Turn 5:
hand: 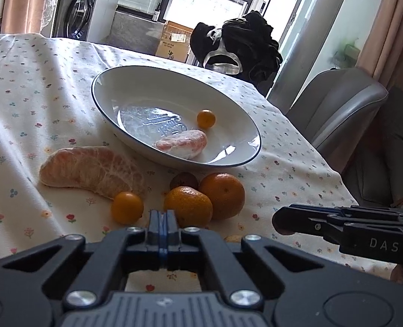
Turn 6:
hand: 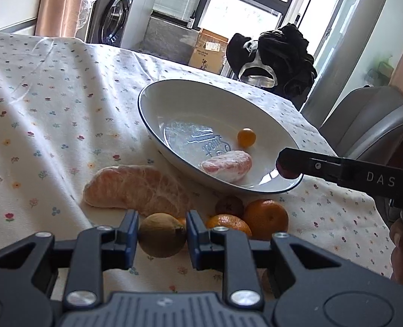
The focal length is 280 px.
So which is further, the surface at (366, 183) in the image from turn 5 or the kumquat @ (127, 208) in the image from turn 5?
the surface at (366, 183) in the image from turn 5

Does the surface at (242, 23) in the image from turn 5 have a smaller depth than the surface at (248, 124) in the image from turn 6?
no

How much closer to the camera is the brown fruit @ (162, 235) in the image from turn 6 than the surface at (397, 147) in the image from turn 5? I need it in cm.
107.7 centimeters

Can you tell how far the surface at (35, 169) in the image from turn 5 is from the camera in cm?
~20.9 centimeters

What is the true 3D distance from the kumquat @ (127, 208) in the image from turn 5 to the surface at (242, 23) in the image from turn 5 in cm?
~127.7 centimeters

